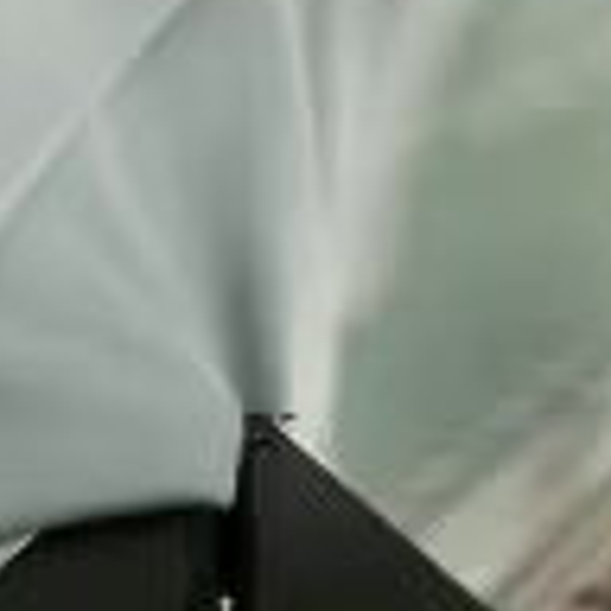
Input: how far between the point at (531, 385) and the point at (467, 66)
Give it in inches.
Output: 4.9 in
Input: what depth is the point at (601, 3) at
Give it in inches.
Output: 15.5 in
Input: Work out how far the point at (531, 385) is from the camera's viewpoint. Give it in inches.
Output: 17.6 in
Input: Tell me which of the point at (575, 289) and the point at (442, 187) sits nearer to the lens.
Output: the point at (442, 187)
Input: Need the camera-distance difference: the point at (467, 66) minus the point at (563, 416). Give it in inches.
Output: -4.6 in
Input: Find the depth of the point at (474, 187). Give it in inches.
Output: 14.9 in
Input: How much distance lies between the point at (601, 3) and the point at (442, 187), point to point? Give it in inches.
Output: 2.8 in
